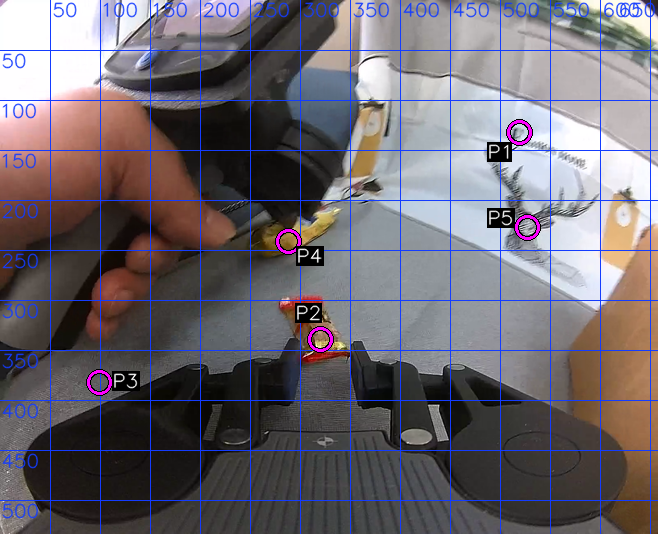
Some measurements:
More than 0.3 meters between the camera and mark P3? no
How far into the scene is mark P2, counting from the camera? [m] 0.136 meters
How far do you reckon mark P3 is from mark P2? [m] 0.138 meters
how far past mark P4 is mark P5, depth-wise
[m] 0.092 meters
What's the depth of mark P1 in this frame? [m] 0.352 meters
